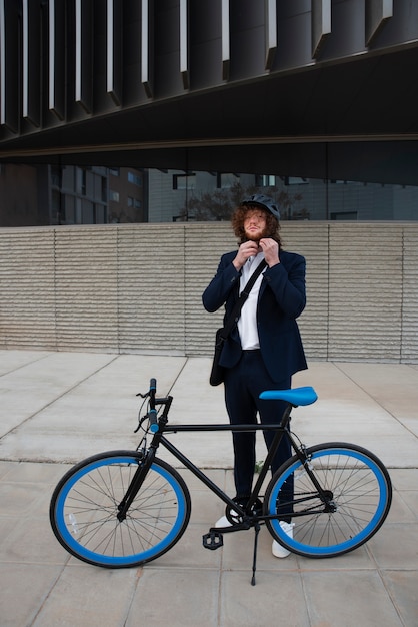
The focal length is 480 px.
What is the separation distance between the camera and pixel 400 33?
227 inches

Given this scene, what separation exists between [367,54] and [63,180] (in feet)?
20.0

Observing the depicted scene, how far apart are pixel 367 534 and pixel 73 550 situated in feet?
5.02

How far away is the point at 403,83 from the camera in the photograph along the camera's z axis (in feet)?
22.4

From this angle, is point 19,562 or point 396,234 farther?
point 396,234

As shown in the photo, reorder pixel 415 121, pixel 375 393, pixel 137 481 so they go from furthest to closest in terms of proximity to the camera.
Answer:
pixel 415 121 → pixel 375 393 → pixel 137 481

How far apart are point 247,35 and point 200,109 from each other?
156 cm

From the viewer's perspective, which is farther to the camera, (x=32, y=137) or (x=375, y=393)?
(x=32, y=137)

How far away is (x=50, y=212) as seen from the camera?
9.44m

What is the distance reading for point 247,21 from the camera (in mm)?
6484

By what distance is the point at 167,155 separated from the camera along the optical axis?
926cm

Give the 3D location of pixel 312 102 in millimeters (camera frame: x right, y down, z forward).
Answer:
(1634, -3323, 7504)

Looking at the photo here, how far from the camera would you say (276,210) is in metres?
2.55

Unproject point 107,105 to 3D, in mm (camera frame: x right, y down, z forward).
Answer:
(-1632, -3337, 7645)

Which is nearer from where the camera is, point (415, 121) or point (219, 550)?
point (219, 550)

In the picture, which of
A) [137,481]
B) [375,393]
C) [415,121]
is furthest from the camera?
[415,121]

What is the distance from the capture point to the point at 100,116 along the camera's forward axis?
7.72 meters

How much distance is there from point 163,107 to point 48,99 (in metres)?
2.09

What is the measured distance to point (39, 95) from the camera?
8188 mm

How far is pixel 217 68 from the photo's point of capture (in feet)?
22.0

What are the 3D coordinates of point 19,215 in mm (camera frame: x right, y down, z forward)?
(-3831, -1971, 9609)

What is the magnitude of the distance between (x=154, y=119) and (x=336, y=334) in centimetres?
486

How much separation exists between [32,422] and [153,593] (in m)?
2.95
